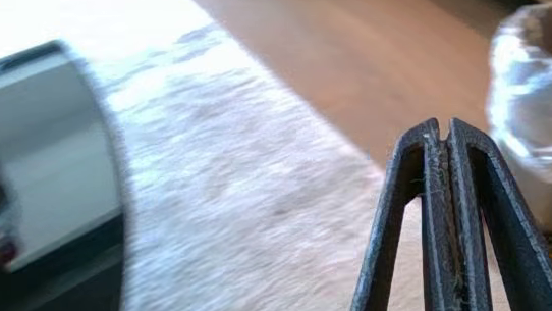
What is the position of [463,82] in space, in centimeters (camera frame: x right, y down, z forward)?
(36.1, -13.9, 124.1)

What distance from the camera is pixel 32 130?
21.33 inches

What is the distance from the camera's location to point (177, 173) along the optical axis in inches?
43.70

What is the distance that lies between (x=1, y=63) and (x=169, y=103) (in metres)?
0.635

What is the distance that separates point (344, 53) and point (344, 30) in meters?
0.080

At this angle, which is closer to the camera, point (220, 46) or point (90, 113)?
point (90, 113)

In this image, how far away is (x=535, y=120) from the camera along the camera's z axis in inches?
31.06

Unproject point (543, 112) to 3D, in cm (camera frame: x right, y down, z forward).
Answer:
(32.6, -5.2, 77.3)

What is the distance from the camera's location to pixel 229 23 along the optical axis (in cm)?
140.1

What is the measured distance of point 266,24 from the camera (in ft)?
4.581

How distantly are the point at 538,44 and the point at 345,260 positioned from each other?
16.06 inches

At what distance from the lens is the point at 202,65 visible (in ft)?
4.287

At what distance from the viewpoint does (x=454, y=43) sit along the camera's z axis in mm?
1325

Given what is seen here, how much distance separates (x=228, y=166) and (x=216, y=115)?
12.7 cm

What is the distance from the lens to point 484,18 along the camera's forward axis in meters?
1.386

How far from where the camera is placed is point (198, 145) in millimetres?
1153

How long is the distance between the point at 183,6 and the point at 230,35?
143 mm

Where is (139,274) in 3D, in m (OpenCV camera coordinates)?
(-0.187, 0.170, 0.970)

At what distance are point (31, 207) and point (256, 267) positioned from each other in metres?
0.517
